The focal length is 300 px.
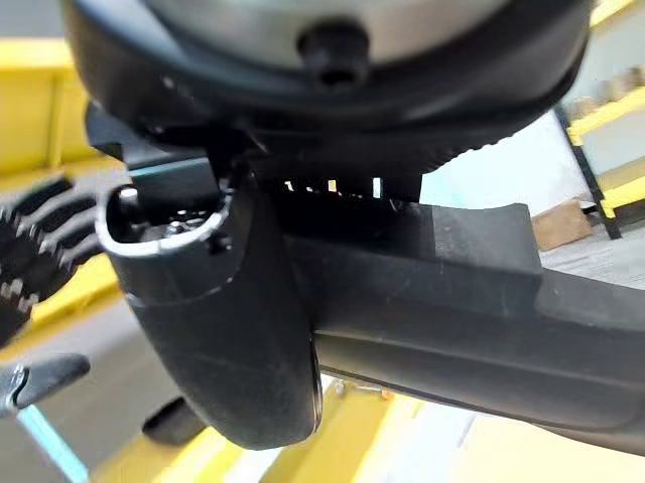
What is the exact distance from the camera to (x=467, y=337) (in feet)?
0.28

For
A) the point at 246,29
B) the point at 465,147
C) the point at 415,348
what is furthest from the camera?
the point at 415,348

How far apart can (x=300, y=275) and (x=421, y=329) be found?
39mm

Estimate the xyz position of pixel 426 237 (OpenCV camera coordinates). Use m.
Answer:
(0.030, -0.004, 0.086)

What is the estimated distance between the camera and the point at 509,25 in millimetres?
44

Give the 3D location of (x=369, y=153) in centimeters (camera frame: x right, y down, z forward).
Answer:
(1.0, -2.1, 6.5)

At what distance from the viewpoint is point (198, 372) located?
68mm

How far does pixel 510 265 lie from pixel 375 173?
0.04 m

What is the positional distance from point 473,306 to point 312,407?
0.05 m

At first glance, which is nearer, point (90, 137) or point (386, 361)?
point (90, 137)

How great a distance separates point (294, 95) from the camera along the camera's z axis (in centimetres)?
5.0

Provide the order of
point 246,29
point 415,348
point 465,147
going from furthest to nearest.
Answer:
point 415,348 → point 465,147 → point 246,29

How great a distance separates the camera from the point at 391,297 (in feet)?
0.27

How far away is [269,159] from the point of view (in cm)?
6.7

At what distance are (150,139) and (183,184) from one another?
11 millimetres

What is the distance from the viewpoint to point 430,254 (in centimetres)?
8.2

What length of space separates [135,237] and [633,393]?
0.14 m

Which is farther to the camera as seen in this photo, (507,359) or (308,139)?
(507,359)

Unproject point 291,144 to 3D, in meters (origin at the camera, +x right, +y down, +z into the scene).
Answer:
(-0.006, -0.022, 0.062)

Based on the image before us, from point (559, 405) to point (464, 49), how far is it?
0.10 m

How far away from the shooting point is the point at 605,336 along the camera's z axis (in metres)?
0.08

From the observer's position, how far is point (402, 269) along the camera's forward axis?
0.08m
